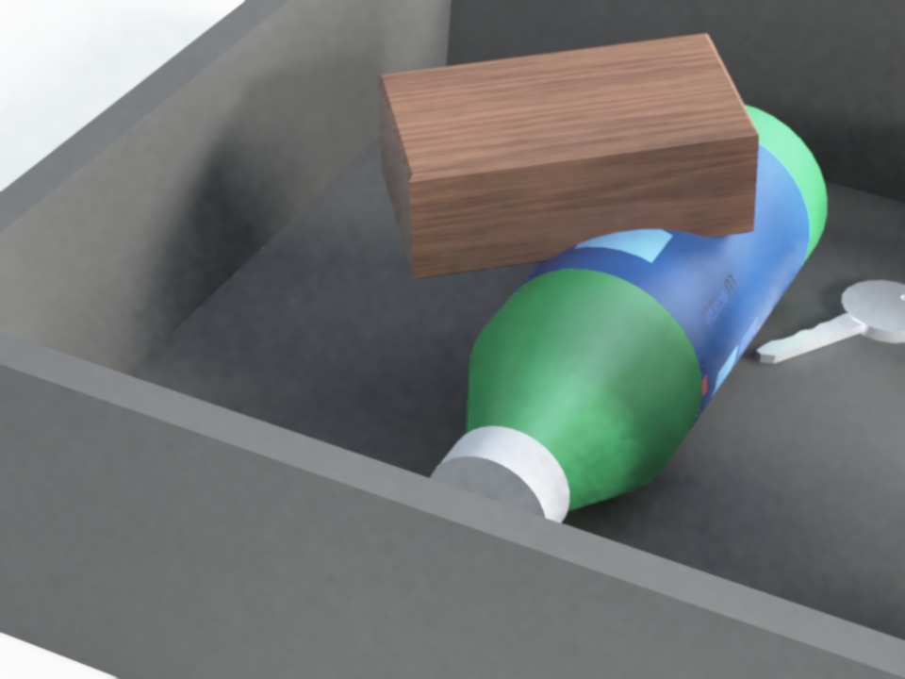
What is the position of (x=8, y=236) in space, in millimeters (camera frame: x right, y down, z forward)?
(-101, -23, 562)

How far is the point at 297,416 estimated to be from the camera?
2.070 ft

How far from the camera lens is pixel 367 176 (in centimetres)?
73.2

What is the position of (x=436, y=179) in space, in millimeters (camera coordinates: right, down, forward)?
(-4, -38, 591)

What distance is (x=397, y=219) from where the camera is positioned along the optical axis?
624mm

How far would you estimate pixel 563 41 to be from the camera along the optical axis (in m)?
0.76

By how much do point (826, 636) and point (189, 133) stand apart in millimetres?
242

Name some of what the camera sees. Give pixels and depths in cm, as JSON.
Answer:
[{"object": "block", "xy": [565, 152], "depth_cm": 59.5}]

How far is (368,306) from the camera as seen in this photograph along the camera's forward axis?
67.5 centimetres

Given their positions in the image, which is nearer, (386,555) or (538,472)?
(386,555)

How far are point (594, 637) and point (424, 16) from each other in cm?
31.8

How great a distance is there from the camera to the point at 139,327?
639 millimetres

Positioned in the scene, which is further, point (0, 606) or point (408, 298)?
point (408, 298)

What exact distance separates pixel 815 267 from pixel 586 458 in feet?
0.54

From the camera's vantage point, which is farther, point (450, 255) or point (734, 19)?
point (734, 19)

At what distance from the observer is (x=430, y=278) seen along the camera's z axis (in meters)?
0.69

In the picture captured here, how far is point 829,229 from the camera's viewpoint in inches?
28.54

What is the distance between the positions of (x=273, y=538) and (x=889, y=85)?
294 mm
